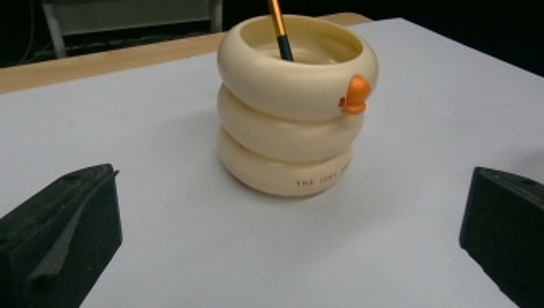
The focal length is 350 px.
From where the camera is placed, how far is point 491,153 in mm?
322

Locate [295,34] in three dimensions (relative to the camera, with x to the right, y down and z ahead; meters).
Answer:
(0.017, -0.087, 0.259)

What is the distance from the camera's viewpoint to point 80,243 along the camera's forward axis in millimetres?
69

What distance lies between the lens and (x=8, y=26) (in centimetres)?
129.2

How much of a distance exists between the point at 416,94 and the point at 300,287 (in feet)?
0.91

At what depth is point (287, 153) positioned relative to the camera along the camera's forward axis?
216 millimetres

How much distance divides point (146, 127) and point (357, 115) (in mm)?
175

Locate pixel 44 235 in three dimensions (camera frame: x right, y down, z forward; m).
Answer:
(-0.040, 0.014, 0.059)

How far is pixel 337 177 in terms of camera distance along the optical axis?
0.25 meters

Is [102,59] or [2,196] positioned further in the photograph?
[102,59]

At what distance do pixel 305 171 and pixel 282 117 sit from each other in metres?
0.04

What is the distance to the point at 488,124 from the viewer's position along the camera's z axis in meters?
0.36

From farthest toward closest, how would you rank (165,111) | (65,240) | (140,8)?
(140,8), (165,111), (65,240)

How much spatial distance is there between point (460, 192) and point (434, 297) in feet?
0.34

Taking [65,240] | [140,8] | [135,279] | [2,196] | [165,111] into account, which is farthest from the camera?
[140,8]

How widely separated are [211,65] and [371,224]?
25.2cm

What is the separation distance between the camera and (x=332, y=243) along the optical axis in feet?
0.73

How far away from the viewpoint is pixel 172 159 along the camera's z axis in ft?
0.88

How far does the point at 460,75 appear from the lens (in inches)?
17.51

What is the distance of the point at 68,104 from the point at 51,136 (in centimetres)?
4.8

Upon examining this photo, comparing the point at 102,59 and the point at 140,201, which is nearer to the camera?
the point at 140,201

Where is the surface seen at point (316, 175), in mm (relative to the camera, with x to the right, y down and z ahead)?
(29, 14, 233)

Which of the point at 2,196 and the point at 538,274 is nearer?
the point at 538,274
